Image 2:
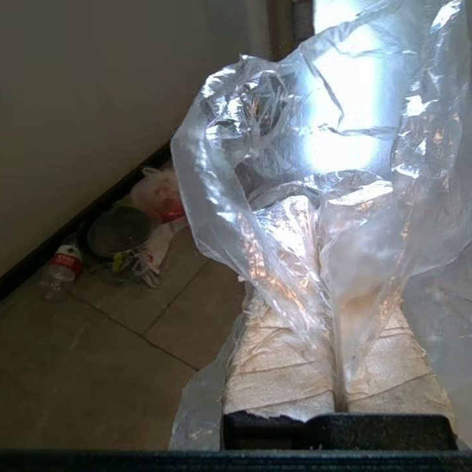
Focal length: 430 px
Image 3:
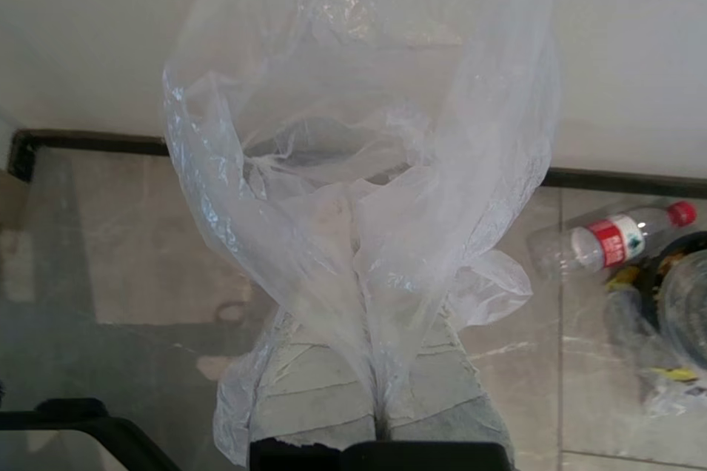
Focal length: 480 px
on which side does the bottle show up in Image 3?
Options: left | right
right
